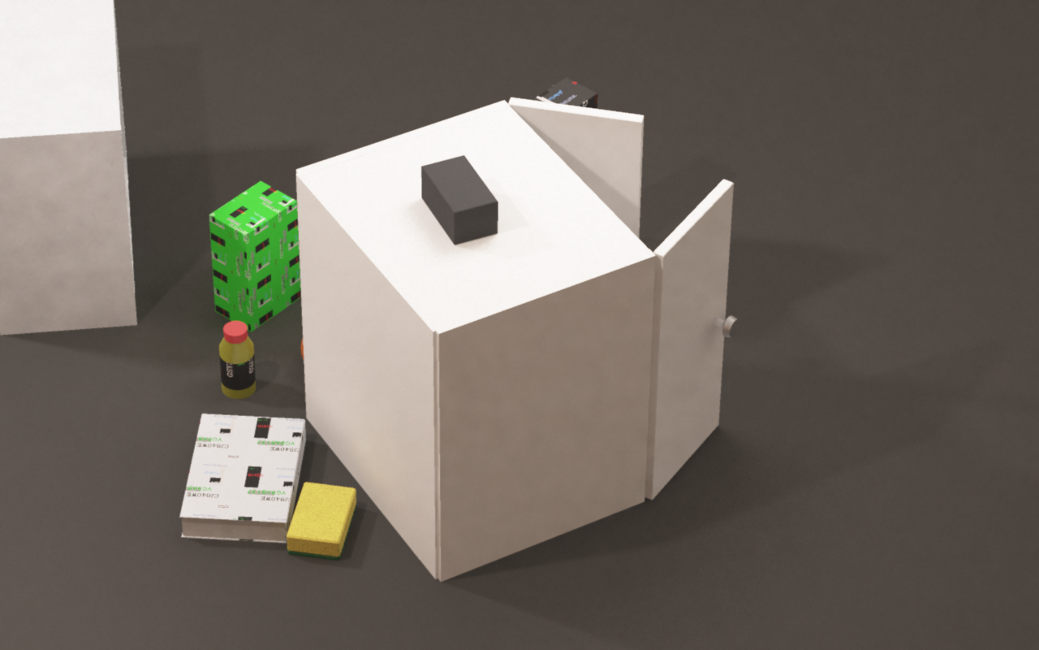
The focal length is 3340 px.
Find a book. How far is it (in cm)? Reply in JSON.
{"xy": [243, 478], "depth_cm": 414.4}
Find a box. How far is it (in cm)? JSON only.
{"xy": [459, 200], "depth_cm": 391.9}
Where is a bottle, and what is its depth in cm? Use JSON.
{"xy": [237, 361], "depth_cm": 427.3}
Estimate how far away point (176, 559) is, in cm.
408.3
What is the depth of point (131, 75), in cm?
486.2
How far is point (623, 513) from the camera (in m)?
4.154
